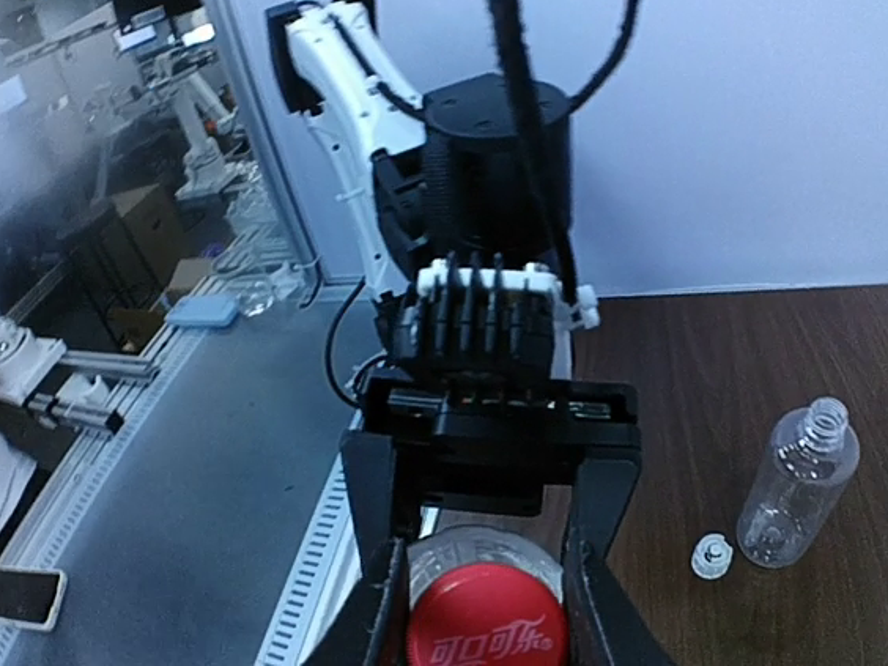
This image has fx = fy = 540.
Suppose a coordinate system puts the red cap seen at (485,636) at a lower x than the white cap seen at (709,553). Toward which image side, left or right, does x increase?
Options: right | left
right

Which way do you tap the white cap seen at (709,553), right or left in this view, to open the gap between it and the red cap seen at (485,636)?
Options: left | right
right

